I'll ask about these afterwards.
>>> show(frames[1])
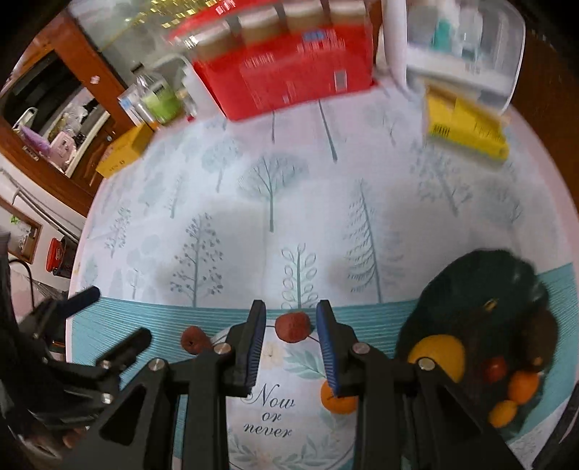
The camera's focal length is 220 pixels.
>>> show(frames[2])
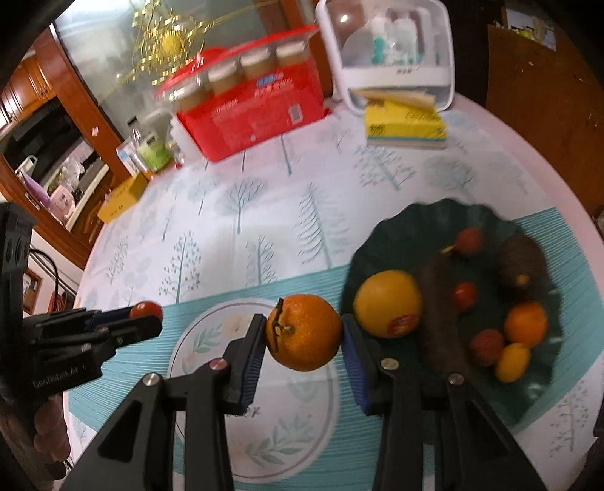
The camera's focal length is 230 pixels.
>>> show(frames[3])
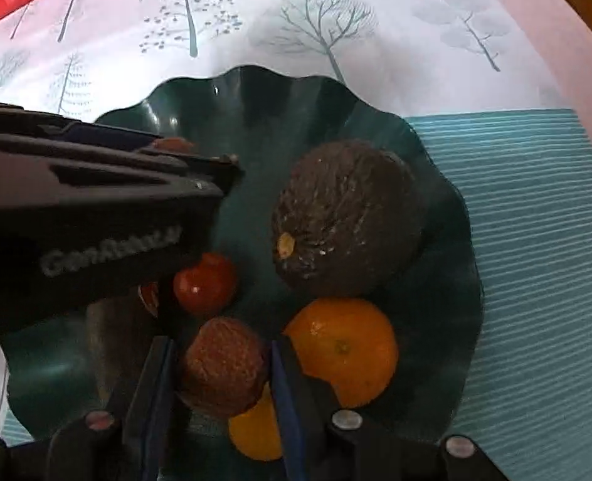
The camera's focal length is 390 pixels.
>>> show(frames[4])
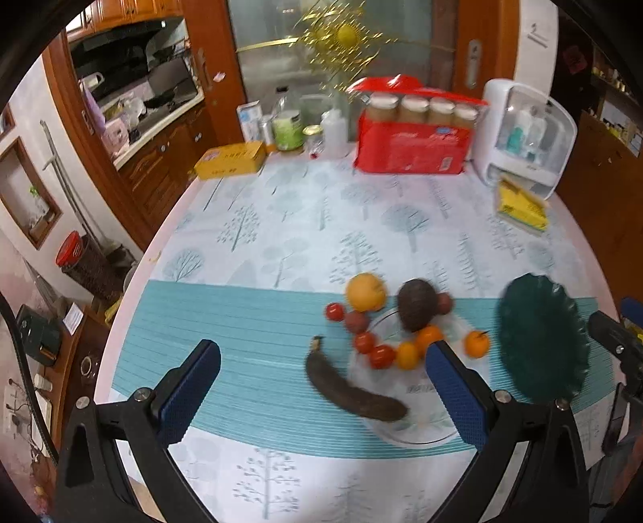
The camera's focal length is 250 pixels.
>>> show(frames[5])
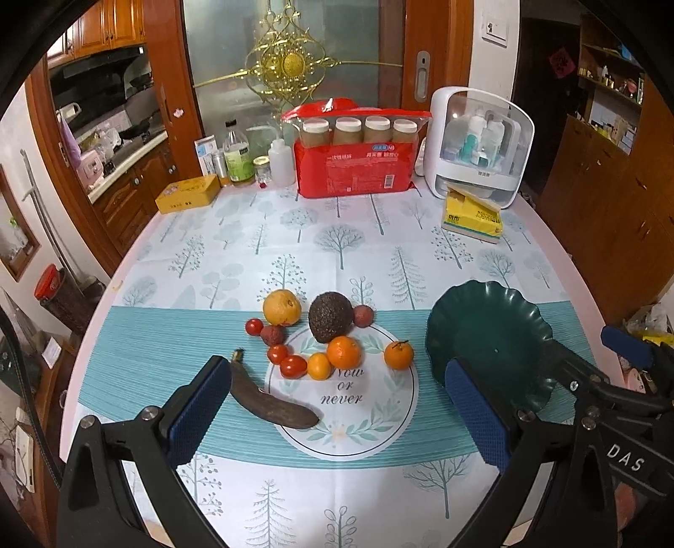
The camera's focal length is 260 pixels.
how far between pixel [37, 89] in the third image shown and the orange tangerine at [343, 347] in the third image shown roughly 12.4 inches
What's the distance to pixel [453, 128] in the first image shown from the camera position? Around 7.6 inches.
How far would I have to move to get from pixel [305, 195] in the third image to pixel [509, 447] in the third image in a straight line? The distance is about 6.0 inches.
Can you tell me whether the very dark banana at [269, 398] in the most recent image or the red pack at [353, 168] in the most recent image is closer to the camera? The very dark banana is closer to the camera.
